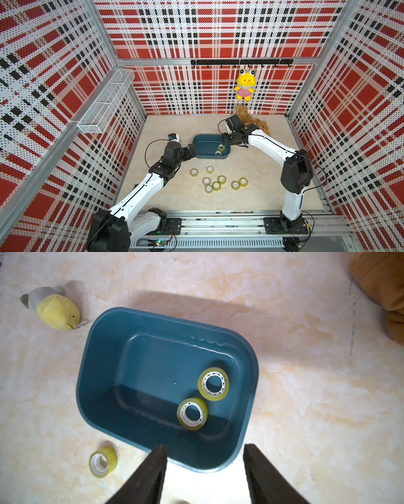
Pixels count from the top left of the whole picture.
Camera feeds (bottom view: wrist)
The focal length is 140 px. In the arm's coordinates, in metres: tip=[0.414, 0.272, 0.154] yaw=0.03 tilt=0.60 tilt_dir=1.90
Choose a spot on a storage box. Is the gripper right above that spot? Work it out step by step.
Storage box: at (153, 356)
Spot straight below the gripper: (220, 420)
Gap right in the image ≈ -0.121 m
Gap up in the image ≈ 0.101 m
Image right, in the arm's axes = (cos(yaw), sin(yaw)) = (cos(0.03), sin(0.03)) = (1.000, 0.030)
Image up, in the arm's axes = (-sin(yaw), cos(yaw)) = (-0.030, 1.000)
Move = gap right × image right + gap up × image up = -0.121 × (1.000, 0.030) + 0.101 × (-0.030, 1.000) = (-0.124, 0.097) m
New position = tip + move = (0.414, 0.272) + (-0.124, 0.097) = (0.290, 0.369) m
Length of the move = √((-0.124)² + 0.097²) = 0.157 m
Lined up (within 0.02 m)? 0.157 ≥ 0.02, so no
